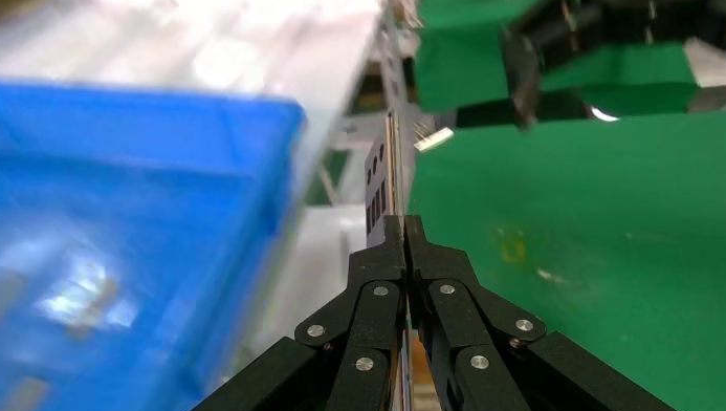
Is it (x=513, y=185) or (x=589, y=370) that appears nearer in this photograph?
(x=589, y=370)

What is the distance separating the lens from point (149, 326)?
0.288 m

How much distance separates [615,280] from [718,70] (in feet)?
5.487

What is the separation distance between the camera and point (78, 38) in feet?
2.070

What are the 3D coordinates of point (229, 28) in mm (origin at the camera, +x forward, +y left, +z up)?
(620, 178, 236)

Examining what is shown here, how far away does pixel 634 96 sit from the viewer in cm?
121.7

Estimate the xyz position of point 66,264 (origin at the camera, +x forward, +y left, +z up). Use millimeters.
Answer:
(328, 212, -43)

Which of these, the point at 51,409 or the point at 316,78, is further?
the point at 316,78

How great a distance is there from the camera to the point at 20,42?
63.3cm

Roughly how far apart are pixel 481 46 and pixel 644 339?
0.957 meters

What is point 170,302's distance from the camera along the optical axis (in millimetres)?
302

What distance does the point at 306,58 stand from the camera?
0.551m

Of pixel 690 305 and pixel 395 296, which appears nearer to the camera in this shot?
pixel 395 296

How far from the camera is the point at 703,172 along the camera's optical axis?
65.1 centimetres

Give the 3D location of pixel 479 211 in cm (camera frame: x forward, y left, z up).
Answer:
(69.3, -17.8, -0.9)

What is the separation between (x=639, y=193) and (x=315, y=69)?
0.491 meters

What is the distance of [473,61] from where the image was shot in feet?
4.221

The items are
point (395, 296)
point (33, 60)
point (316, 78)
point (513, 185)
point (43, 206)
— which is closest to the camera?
point (395, 296)

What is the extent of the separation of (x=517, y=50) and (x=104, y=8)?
2.187 ft

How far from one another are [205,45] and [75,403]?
467 mm

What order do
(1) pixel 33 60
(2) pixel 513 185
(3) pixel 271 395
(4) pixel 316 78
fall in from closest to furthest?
(3) pixel 271 395 < (4) pixel 316 78 < (1) pixel 33 60 < (2) pixel 513 185

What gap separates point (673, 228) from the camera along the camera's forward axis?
594 mm

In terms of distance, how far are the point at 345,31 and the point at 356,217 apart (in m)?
0.402
